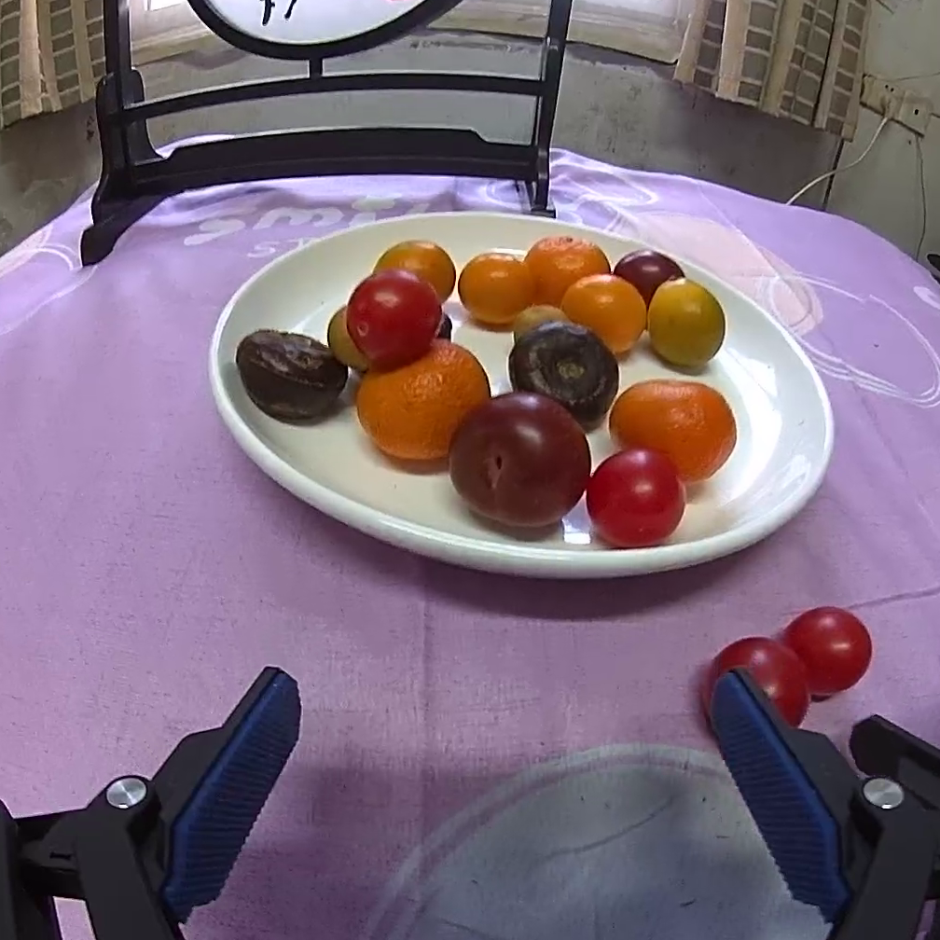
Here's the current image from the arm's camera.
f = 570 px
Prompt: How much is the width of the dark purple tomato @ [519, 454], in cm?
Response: Approximately 4.0 centimetres.

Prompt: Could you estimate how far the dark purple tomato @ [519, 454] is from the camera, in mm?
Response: It's about 154 millimetres away.

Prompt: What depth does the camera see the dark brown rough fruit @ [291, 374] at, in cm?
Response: About 18.1 centimetres from the camera.

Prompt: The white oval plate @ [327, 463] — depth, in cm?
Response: Somewhere near 18.6 centimetres.

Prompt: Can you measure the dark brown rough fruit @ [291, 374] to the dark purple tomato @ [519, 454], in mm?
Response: Roughly 87 millimetres.

